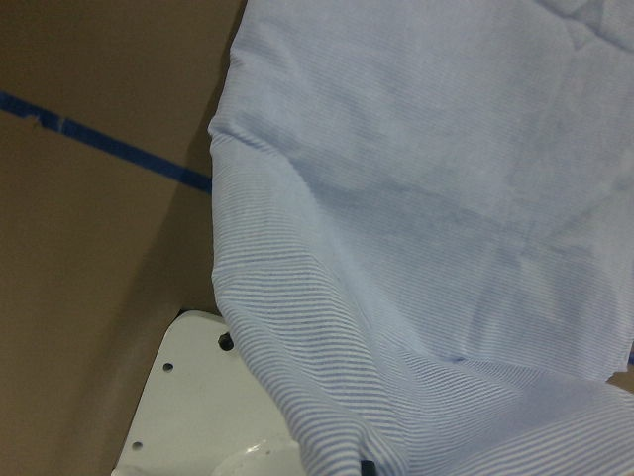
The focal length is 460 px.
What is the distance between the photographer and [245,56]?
11.13 inches

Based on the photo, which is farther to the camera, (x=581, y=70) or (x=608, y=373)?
(x=608, y=373)

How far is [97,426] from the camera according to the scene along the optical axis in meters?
0.321

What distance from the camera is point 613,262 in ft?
1.154

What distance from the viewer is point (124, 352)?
1.036ft

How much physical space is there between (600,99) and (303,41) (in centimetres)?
22.3

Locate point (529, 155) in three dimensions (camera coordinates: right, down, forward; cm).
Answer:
(15.1, -6.1, 32.8)

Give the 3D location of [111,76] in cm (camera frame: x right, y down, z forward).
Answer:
(-12.7, -10.1, 28.4)

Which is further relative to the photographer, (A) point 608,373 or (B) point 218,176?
(A) point 608,373

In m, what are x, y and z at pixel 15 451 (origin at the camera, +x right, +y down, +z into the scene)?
(-0.208, 0.145, 0.314)

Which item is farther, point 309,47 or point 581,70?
point 581,70

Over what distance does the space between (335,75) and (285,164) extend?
62mm

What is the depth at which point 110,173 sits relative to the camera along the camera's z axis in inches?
11.52

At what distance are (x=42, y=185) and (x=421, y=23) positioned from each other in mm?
258

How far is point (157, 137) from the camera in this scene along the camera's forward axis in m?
0.294

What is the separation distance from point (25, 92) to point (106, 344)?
167 mm

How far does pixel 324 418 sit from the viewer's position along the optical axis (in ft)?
0.499

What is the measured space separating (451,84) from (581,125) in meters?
0.113

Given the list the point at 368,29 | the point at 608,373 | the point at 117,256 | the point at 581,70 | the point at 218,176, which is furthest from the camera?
the point at 608,373

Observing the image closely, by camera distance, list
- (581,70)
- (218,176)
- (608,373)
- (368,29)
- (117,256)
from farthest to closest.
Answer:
1. (608,373)
2. (581,70)
3. (117,256)
4. (368,29)
5. (218,176)

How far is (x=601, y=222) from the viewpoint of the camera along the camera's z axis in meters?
0.349

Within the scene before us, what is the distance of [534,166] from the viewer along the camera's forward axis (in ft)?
1.083

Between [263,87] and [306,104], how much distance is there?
2.9 cm
